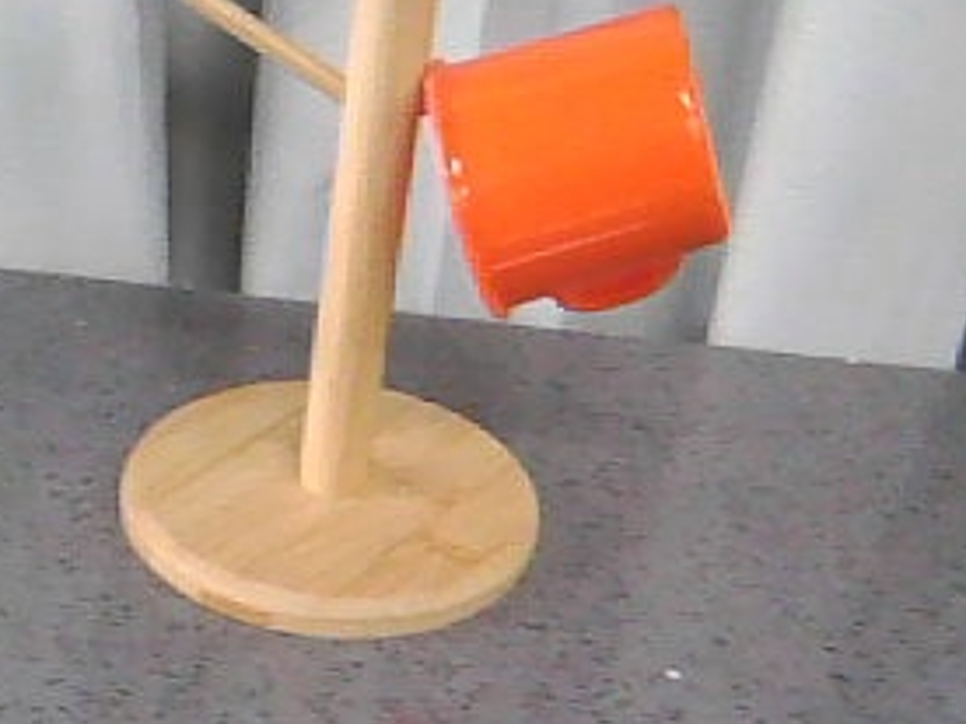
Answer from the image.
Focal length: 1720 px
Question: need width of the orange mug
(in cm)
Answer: Approx. 6.8 centimeters

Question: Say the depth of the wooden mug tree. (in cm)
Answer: Approx. 53.0 centimeters

